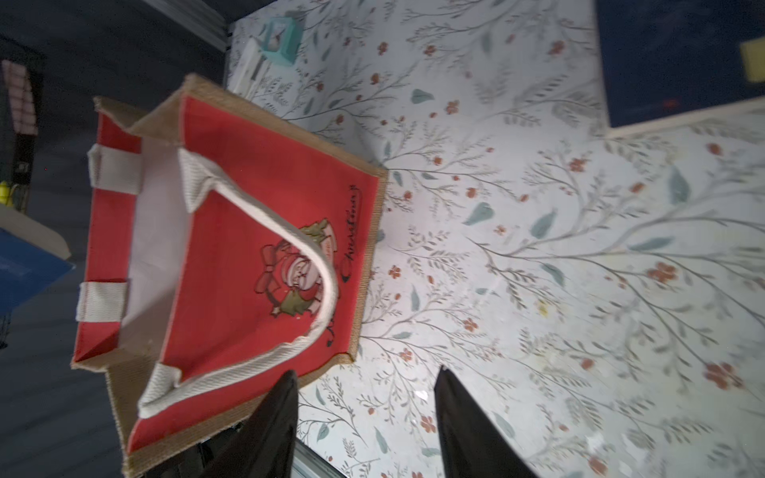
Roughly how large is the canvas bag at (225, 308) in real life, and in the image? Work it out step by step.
Physical size ≈ 24.8 cm
Endpoints: (216, 432), (242, 99)
Apparent size = √((242 − 216)² + (432 − 99)²) = 334 px
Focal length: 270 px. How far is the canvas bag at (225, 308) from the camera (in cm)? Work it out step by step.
Distance = focal length × physical size / apparent size = 270 × 24.8 / 334 = 20.0 cm
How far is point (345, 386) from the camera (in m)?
0.38
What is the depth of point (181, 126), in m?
0.17
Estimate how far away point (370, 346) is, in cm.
36.5
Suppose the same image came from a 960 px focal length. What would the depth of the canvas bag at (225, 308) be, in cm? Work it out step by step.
Distance = focal length × physical size / apparent size = 960 × 24.8 / 334 = 71.3 cm
